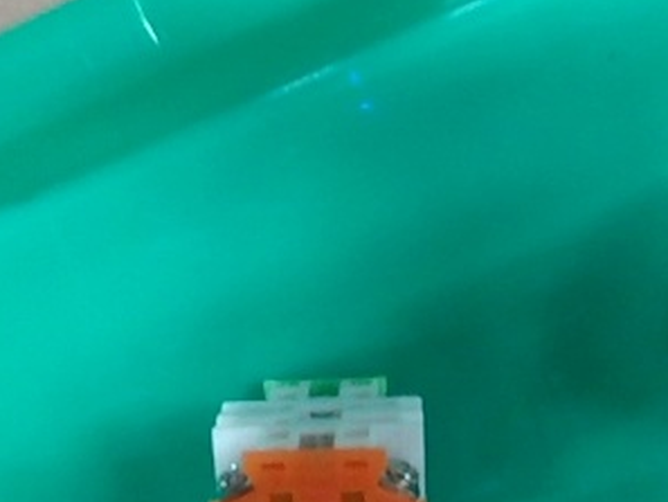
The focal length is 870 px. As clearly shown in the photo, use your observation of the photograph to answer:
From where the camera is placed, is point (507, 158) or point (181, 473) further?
point (181, 473)

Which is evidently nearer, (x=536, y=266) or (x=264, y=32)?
(x=264, y=32)

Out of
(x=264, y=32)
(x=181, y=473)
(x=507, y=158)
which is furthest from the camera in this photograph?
(x=181, y=473)

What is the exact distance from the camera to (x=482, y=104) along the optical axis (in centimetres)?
15.0

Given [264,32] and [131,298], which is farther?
[131,298]

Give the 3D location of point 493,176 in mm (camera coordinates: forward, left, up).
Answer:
(154, -28, 13)

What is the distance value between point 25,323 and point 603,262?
0.353 feet

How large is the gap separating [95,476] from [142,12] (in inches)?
3.75

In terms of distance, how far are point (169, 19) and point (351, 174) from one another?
47 mm

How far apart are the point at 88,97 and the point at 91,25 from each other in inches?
0.57

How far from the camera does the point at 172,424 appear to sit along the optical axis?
0.170m

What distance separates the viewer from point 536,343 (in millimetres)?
162

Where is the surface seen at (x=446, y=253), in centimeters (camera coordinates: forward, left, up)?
(15.8, -2.1, 0.0)

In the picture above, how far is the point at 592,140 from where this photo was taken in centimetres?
15.1

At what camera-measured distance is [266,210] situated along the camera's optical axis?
0.157 m

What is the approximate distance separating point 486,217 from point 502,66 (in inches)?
1.05

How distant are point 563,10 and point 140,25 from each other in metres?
0.070

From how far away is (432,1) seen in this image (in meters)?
0.144

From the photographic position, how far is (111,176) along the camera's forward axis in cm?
15.7

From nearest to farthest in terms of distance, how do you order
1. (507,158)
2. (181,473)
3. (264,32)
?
1. (264,32)
2. (507,158)
3. (181,473)

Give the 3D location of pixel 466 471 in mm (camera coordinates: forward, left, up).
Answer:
(170, -26, -43)

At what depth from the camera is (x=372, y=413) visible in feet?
0.481

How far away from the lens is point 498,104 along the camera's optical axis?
0.150m
